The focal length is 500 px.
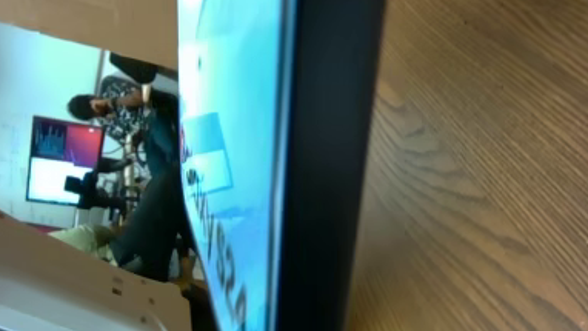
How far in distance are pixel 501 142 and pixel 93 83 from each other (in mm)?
3839

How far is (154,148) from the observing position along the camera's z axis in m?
3.439

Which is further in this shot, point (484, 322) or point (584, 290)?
point (484, 322)

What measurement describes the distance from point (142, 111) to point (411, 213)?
340.4cm

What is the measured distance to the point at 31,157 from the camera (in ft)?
8.484

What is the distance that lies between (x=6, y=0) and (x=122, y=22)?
6.21 inches

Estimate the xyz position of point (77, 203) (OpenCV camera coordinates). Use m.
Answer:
(-1.043, 0.188, 2.418)

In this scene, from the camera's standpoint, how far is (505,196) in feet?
1.016

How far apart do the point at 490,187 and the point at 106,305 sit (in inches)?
10.52

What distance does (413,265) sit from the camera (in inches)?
14.94

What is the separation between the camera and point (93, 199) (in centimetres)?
239.8

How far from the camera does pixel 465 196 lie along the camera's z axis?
0.343 metres

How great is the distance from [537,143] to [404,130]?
14.1cm

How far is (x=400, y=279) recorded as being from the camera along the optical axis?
39.1cm

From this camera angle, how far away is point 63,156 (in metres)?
2.645

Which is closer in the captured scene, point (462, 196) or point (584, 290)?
point (584, 290)

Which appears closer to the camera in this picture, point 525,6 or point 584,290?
point 584,290

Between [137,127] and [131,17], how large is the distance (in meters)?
2.891

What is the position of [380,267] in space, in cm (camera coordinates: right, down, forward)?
(7.4, 8.6, 41.8)

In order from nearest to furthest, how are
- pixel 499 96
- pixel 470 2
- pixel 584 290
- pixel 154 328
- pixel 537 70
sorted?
pixel 584 290
pixel 537 70
pixel 499 96
pixel 154 328
pixel 470 2

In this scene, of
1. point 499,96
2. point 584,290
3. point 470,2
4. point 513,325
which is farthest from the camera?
point 470,2

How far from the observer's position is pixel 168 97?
3580 mm

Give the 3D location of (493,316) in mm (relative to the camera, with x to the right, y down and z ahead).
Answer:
(123, 93, 300)
